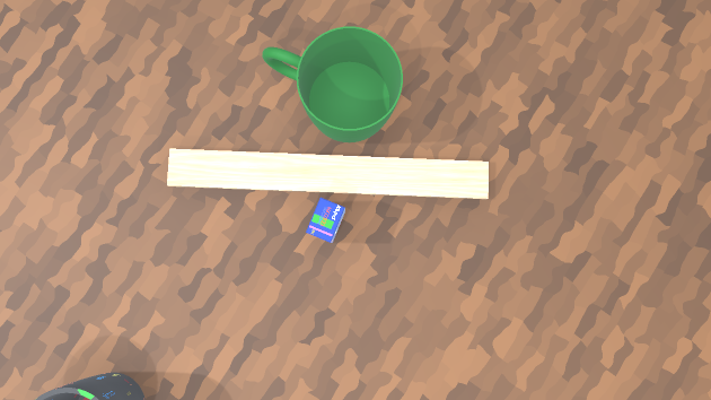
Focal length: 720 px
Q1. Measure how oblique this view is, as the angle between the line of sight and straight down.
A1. roughly 4 degrees

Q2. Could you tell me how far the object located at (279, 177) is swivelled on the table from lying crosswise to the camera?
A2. roughly 2 degrees

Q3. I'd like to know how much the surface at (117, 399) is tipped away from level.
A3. roughly 87 degrees

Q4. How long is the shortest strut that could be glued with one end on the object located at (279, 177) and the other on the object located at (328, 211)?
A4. roughly 0.9 centimetres

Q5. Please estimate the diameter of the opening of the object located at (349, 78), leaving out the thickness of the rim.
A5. roughly 8.4 centimetres

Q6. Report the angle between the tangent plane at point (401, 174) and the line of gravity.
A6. roughly 90 degrees

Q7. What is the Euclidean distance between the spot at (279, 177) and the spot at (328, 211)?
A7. roughly 8.3 centimetres

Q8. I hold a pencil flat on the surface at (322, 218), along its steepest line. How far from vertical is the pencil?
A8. roughly 90 degrees

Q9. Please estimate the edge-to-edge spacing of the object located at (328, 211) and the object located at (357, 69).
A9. roughly 5.5 centimetres

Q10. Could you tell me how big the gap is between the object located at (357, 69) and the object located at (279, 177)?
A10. roughly 1.3 centimetres

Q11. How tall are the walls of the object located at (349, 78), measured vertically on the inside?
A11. roughly 9.5 centimetres

